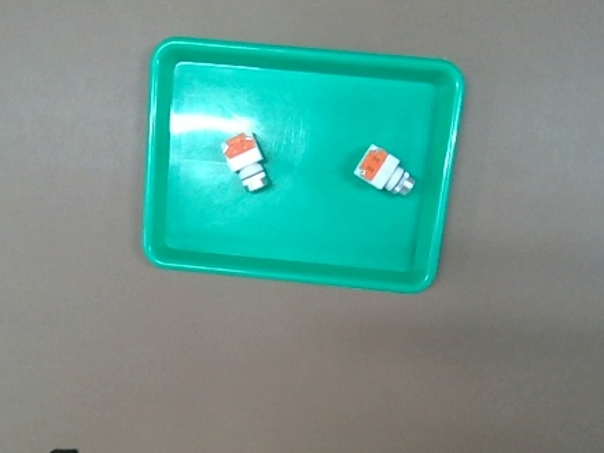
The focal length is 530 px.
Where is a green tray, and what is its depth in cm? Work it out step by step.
Position in the image: (313, 105)
Edges: (149, 151), (449, 178)
Size in the image = √((449 - 149)² + (178 - 151)²) = 301 px
Actual size ≈ 33.5 cm
Depth = focal length · actual size / size in the image = 530 · 33.5 / 301 = 59.0 cm
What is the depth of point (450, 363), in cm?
64.9
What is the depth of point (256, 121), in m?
0.60
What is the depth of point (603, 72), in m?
0.57
